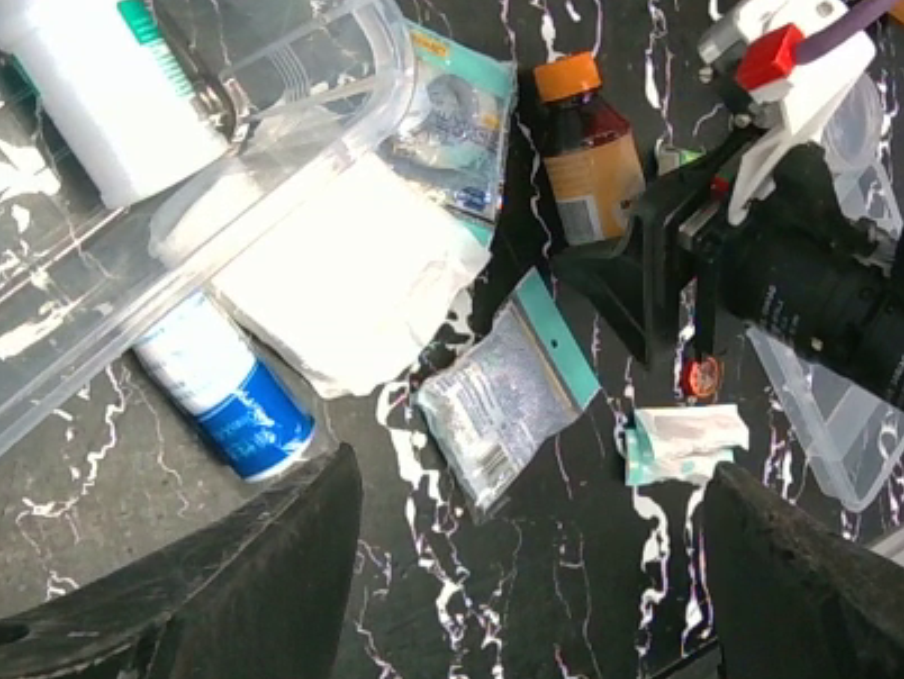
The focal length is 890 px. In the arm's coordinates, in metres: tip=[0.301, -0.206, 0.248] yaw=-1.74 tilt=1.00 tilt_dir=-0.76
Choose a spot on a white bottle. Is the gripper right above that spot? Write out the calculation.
White bottle: pixel (75, 25)
Spot straight below the gripper: (138, 369)
Gap right in the picture ~ -0.024 m
Gap up in the picture ~ 0.109 m
Picture right, in the arm's axes = (cos(yaw), sin(yaw)) = (cos(-1.74), sin(-1.74)) = (-0.168, -0.986)
Picture up, in the arm's axes = (-sin(yaw), cos(yaw)) = (0.986, -0.168)
Move = gap right * picture right + gap up * picture up = -0.024 * (-0.168, -0.986) + 0.109 * (0.986, -0.168) = (0.112, 0.005) m
Goal = tip + move = (0.301, -0.206) + (0.112, 0.005) = (0.413, -0.201) m
Distance to move = sqrt(0.112**2 + 0.005**2) = 0.112 m
Lined up (within 0.02 m)? 0.112 >= 0.02, so no
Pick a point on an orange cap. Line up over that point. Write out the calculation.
Orange cap: pixel (570, 77)
Spot straight below the gripper: (138, 369)
Gap right in the picture ~ 0.182 m
Gap up in the picture ~ 0.122 m
Picture right, in the arm's axes = (cos(yaw), sin(yaw)) = (cos(-1.74), sin(-1.74)) = (-0.168, -0.986)
Picture up, in the arm's axes = (-sin(yaw), cos(yaw)) = (0.986, -0.168)
Move = gap right * picture right + gap up * picture up = 0.182 * (-0.168, -0.986) + 0.122 * (0.986, -0.168) = (0.090, -0.200) m
Goal = tip + move = (0.301, -0.206) + (0.090, -0.200) = (0.391, -0.406) m
Distance to move = sqrt(0.090**2 + (-0.200)**2) = 0.219 m
Already lined up (within 0.02 m)? 0.219 >= 0.02, so no
